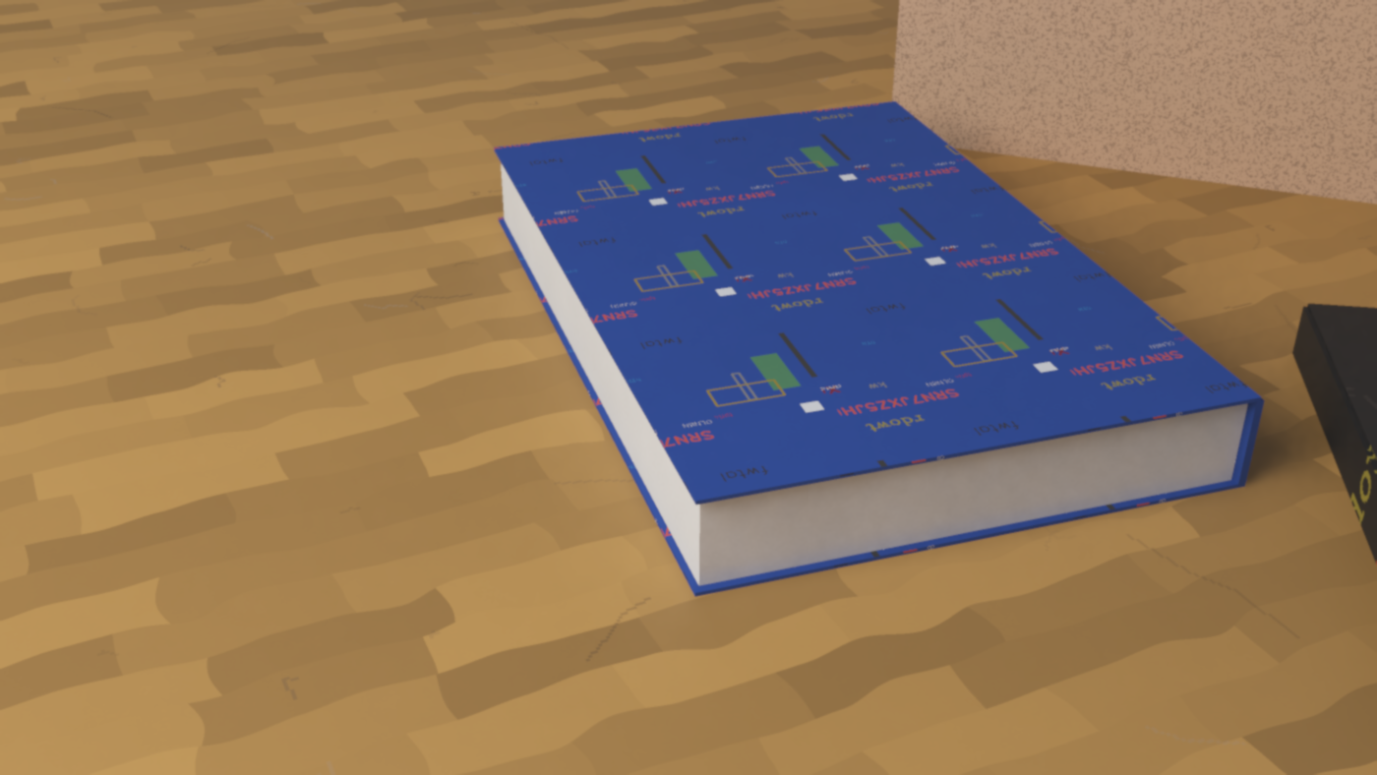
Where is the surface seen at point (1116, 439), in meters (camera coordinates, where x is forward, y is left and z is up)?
(0.336, -0.093, -0.011)

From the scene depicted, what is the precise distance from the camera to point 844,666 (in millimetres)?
300

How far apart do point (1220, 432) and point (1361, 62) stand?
0.610 feet

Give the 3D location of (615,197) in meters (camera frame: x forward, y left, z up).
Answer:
(0.432, 0.020, 0.053)

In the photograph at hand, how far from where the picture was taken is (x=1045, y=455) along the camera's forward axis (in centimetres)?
33.2

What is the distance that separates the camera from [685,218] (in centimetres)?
42.0

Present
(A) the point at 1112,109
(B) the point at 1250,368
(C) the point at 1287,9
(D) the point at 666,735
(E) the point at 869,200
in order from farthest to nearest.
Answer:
(A) the point at 1112,109 > (C) the point at 1287,9 > (E) the point at 869,200 > (B) the point at 1250,368 > (D) the point at 666,735

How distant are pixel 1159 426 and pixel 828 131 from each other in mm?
172

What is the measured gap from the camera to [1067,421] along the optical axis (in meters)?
0.332

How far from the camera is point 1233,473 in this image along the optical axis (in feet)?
1.159

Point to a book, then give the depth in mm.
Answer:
(853, 344), 360 mm

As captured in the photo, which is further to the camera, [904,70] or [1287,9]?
[904,70]

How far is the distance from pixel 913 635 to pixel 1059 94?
0.257m

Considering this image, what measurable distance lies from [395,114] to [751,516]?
0.291 metres

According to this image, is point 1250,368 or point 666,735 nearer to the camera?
point 666,735

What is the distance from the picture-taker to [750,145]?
46.5 centimetres

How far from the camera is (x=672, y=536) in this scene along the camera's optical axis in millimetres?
334

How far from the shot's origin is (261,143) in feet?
1.731
